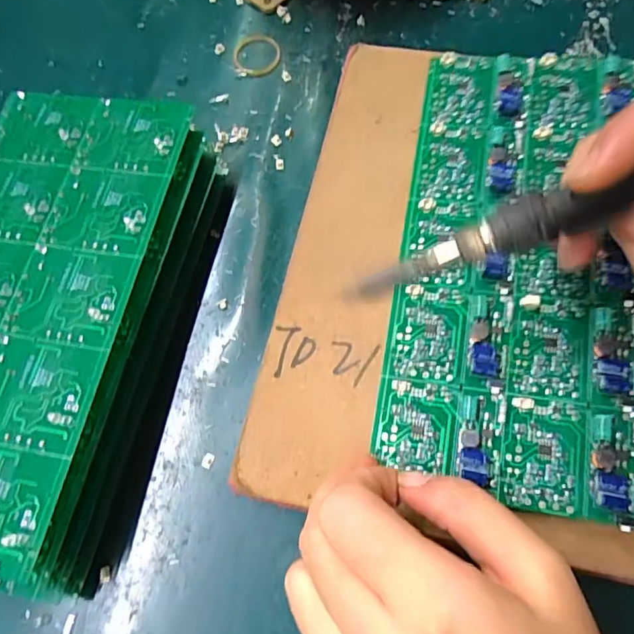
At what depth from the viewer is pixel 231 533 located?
227mm

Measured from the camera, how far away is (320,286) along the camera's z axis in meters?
0.252

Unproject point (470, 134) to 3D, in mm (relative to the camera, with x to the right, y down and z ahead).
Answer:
(79, -91, 260)

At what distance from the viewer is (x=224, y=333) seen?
0.864ft

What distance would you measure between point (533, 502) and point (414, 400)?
0.060 meters

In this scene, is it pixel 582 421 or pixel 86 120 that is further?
pixel 86 120

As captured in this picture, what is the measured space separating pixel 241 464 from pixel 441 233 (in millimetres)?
140

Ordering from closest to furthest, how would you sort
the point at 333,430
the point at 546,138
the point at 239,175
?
1. the point at 333,430
2. the point at 546,138
3. the point at 239,175

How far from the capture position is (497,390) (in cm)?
21.2

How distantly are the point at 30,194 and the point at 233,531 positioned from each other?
0.621ft

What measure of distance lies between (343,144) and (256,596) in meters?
0.226

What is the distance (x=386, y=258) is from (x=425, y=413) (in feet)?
0.280

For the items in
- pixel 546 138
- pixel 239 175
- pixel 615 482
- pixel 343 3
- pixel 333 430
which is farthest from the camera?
pixel 343 3

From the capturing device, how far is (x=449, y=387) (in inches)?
8.55

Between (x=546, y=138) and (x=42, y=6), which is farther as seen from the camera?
(x=42, y=6)

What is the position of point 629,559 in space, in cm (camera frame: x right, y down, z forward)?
(12.3, 9.5, 19.4)

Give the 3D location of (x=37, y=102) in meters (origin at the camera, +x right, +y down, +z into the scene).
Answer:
(-0.150, -0.115, 0.284)

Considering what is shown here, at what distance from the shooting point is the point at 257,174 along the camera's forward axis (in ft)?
0.978

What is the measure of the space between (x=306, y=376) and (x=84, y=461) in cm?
10.1

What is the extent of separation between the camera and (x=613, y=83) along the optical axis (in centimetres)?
25.0

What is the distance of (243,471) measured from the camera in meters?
0.220

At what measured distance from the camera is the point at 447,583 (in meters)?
0.134
